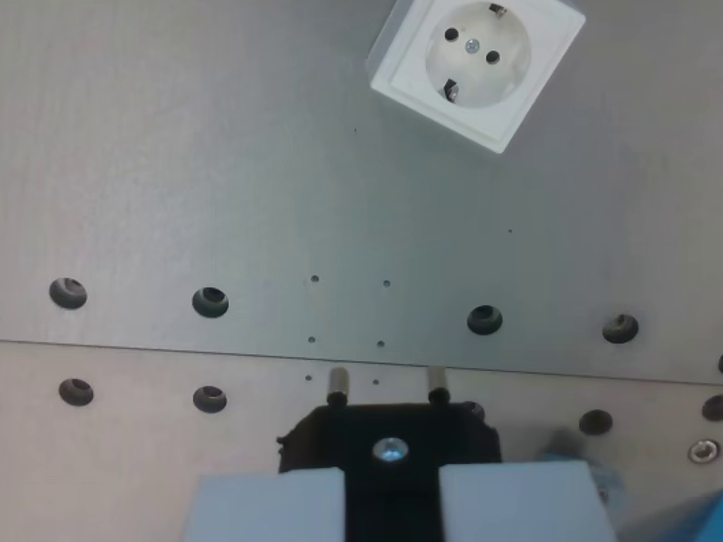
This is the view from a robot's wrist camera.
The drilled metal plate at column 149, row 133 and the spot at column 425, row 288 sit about 151mm from each other.
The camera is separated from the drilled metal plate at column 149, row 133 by 382mm.
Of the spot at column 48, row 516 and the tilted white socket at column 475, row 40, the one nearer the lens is the tilted white socket at column 475, row 40.
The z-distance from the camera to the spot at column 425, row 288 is 417mm.
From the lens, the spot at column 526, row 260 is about 409mm away.
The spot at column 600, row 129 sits 378mm from the camera.
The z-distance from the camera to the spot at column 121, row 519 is 494mm.
